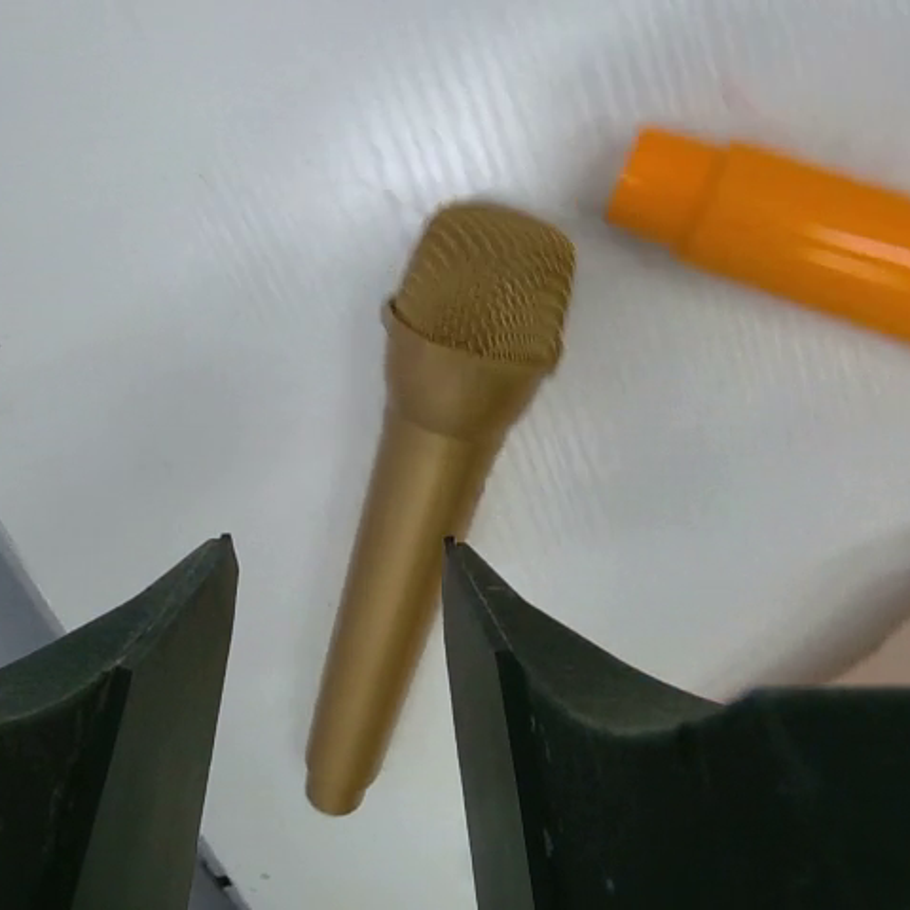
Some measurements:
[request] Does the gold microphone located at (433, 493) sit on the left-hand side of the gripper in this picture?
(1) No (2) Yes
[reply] (1) No
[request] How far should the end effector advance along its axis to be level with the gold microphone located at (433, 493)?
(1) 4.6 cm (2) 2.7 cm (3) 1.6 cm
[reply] (1) 4.6 cm
